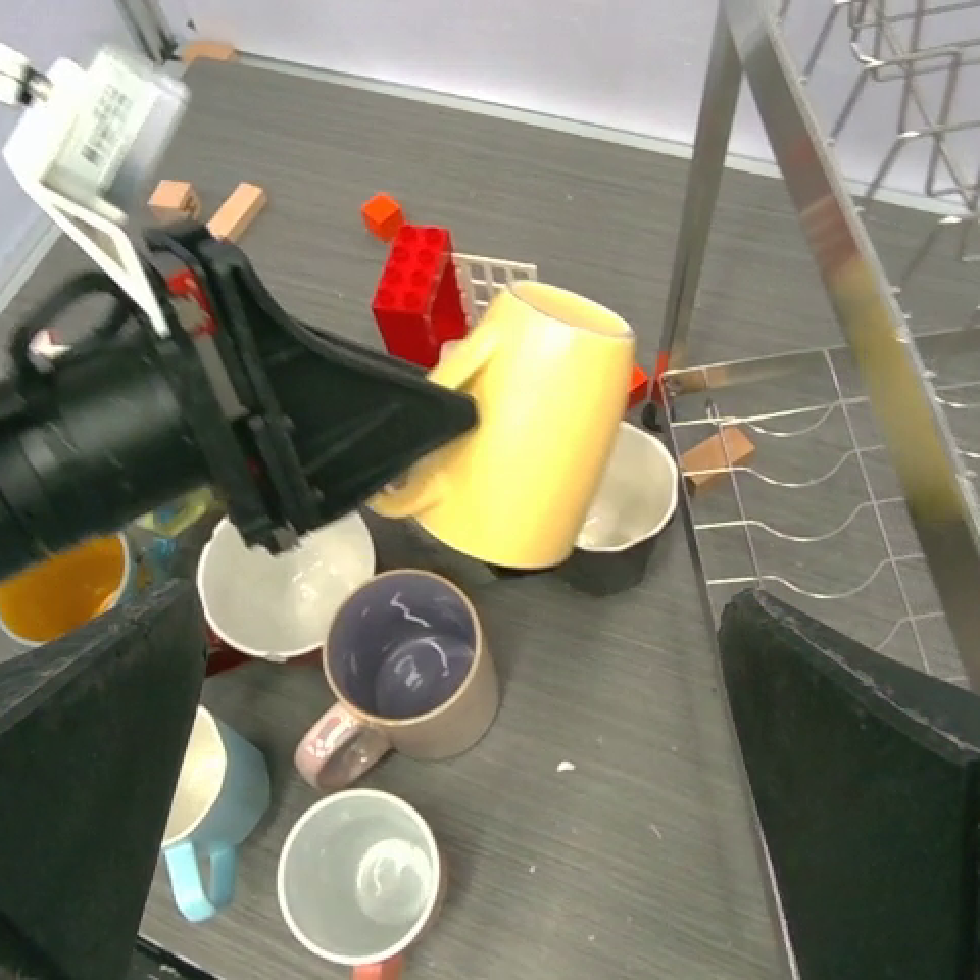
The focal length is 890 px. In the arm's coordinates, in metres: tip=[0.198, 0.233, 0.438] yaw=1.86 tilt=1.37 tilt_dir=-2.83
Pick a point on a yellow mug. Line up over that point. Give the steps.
Yellow mug: pixel (497, 495)
Where the gripper would land: (559, 869)
Gap right in the picture ≈ -0.010 m
Gap up in the picture ≈ 0.118 m
Picture right, in the arm's axes = (cos(yaw), sin(yaw)) = (cos(1.86), sin(1.86)) = (-0.285, 0.958)
Picture up, in the arm's axes = (-sin(yaw), cos(yaw)) = (-0.958, -0.285)
Move = gap right × picture right + gap up × picture up = -0.010 × (-0.285, 0.958) + 0.118 × (-0.958, -0.285) = (-0.110, -0.043) m
Target = tip + move = (0.198, 0.233) + (-0.110, -0.043) = (0.088, 0.190) m
Distance to move = √((-0.110)² + (-0.043)²) = 0.118 m
Lined up before moving (within 0.02 m)? 0.118 ≥ 0.02, so no
